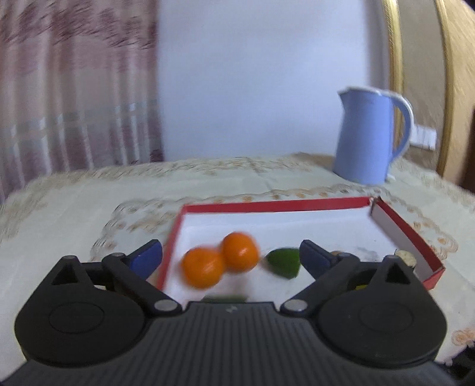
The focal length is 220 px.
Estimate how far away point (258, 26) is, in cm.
89.4
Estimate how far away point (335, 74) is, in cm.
89.1
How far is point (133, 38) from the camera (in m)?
0.897
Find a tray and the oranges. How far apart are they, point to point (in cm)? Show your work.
Tray: pixel (409, 232), depth ≈ 23.4 cm
Oranges: pixel (219, 262), depth ≈ 20.5 cm
Difference in the image plane ≈ 26.3 cm
Depth difference = 23.4 - 20.5 = 2.9 cm
Distance = √(difference in the image plane² + depth difference²) = √(26.3² + 2.9²) = 26.5 cm
